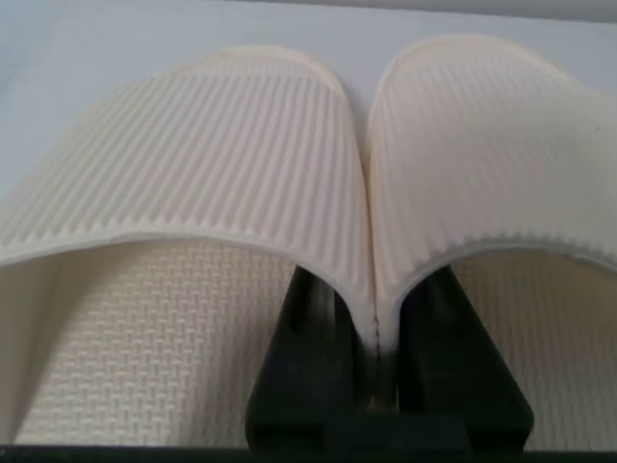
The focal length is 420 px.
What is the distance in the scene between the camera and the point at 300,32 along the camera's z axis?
0.239 meters

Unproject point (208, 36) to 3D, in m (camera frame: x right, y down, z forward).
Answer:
(-0.056, -0.111, 0.244)

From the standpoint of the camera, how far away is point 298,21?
0.242m

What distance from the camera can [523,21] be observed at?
22.8 centimetres

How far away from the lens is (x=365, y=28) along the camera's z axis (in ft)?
0.770

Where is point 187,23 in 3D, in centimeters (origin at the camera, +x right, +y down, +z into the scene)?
(-7.0, -12.1, 24.8)

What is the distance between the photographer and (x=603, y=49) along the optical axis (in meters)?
0.218

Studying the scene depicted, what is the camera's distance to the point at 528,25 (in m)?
0.226

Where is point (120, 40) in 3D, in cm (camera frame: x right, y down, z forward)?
(-10.5, -10.7, 24.2)

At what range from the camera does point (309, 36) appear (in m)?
0.236

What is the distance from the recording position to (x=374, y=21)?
9.31 inches

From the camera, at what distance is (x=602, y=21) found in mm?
225
